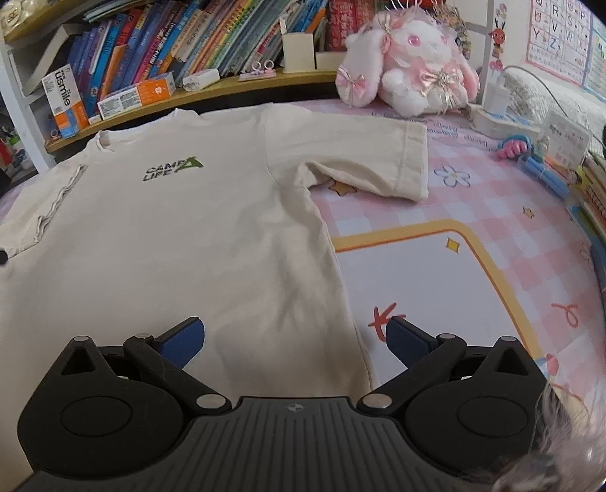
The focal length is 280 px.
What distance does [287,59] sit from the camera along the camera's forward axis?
0.400 m

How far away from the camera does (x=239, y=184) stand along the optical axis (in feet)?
0.881

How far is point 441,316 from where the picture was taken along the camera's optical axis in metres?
0.166

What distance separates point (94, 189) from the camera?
30.7 centimetres

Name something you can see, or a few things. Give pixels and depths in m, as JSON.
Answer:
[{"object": "pink checked sheet", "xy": [492, 265], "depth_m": 0.187}, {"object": "curved wooden shelf", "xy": [227, 85], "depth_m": 0.413}, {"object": "cream T-shirt", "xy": [182, 235], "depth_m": 0.231}, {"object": "yellow-bordered white panel", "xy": [436, 295], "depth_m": 0.177}]

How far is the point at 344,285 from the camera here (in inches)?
6.96

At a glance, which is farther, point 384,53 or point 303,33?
point 303,33

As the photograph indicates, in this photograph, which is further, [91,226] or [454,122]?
[454,122]

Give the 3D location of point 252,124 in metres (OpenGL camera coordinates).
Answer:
(-0.057, 0.173, -0.350)

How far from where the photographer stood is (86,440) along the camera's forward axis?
0.036 meters

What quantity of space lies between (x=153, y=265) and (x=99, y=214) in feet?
0.448

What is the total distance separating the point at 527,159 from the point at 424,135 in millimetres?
152

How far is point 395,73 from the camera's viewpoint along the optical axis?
0.325m

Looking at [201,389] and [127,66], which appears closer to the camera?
[201,389]

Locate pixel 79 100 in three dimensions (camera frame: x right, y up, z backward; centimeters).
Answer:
(-42.2, 30.2, -37.5)

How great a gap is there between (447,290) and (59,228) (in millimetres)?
414

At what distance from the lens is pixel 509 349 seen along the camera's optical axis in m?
0.069

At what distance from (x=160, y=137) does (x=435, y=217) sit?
383 millimetres
